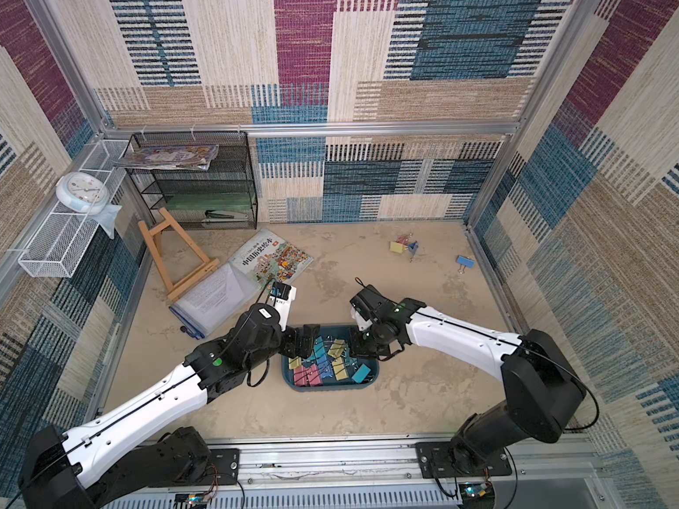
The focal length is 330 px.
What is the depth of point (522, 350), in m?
0.483
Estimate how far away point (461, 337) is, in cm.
53.3
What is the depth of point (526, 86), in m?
0.888
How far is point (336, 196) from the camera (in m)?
1.177
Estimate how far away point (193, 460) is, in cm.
62.9
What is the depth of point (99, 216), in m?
0.779
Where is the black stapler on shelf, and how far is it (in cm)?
(210, 213), 112.4 cm
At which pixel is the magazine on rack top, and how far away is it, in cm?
(199, 157), 88.4 cm
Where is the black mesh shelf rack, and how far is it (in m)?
(221, 196), 1.103 m
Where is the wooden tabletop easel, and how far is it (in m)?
(174, 293), 0.992 m
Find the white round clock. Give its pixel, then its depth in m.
(90, 194), 0.772 m
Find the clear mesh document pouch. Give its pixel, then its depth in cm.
(209, 307), 100.5 cm
